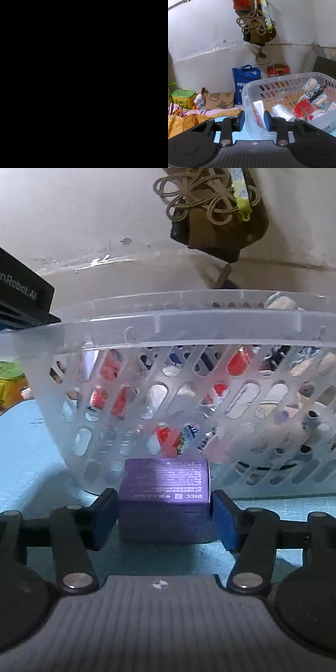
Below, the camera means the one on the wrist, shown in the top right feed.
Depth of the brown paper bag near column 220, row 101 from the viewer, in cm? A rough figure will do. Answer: The depth is 94 centimetres.
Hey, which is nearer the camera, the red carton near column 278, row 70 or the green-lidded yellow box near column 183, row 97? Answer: The green-lidded yellow box is nearer the lens.
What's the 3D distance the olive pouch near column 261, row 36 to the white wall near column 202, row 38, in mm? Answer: Looks like 571 millimetres.
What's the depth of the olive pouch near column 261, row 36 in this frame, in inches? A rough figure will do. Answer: Around 27 inches.
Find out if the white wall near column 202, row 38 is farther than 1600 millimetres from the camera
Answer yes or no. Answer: No.
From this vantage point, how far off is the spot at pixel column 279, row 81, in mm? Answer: The depth is 282 millimetres.
